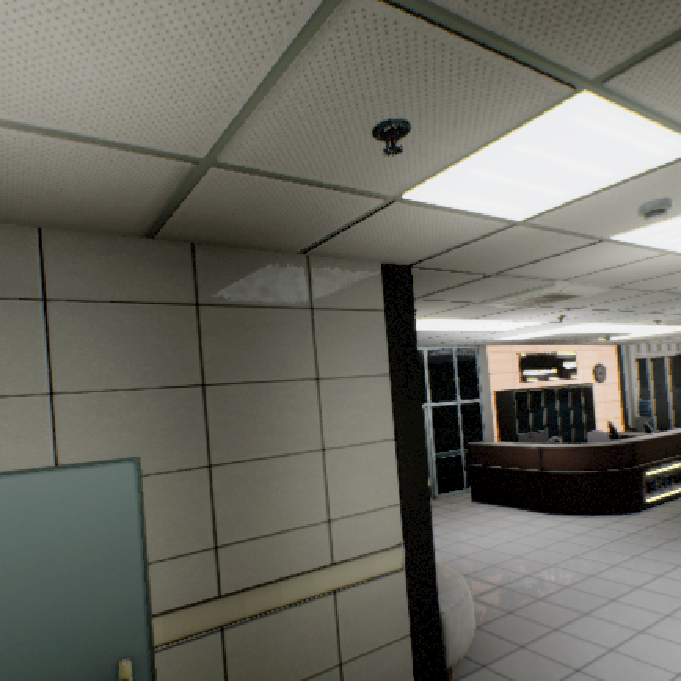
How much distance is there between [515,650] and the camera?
4193 mm

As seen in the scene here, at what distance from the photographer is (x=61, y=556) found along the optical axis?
2232mm

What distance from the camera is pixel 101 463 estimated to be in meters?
2.44

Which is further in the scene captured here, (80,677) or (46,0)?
(80,677)

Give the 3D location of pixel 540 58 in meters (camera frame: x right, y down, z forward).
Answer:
(0.62, -0.87, 1.72)

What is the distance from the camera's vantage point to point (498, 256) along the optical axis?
13.2ft

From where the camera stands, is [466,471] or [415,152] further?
[466,471]

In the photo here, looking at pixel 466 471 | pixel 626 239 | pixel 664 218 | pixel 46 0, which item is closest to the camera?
pixel 46 0

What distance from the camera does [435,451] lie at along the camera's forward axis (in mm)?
10844

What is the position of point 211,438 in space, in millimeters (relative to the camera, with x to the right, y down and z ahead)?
(-787, 602, 2938)

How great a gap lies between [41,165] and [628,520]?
9.16 metres

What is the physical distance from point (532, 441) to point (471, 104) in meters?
11.2

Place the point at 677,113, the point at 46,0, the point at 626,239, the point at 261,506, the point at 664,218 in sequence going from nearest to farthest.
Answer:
the point at 46,0 → the point at 677,113 → the point at 261,506 → the point at 664,218 → the point at 626,239

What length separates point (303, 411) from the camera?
3.33m

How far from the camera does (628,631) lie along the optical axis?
4436 millimetres

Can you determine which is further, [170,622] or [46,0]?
[170,622]

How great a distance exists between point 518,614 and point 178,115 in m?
5.26

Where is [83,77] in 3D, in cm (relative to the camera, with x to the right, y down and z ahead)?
(-76, -76, 153)

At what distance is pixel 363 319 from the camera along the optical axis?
12.3 feet

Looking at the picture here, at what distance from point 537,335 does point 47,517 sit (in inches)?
390

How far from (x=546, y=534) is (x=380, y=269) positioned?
5815mm

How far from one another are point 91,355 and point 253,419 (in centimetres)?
101

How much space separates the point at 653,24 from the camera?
1598 mm
